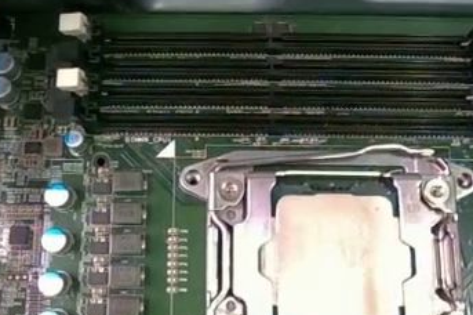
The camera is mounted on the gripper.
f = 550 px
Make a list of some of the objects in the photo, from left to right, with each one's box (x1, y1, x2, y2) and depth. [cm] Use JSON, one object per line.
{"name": "cylindrical capacitor", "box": [37, 271, 73, 297], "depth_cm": 17.4}
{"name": "cylindrical capacitor", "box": [41, 227, 74, 254], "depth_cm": 17.6}
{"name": "cylindrical capacitor", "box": [44, 182, 76, 210], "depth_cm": 17.9}
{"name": "cylindrical capacitor", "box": [62, 124, 87, 156], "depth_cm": 18.3}
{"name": "black RAM slot", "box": [101, 84, 469, 112], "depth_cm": 19.2}

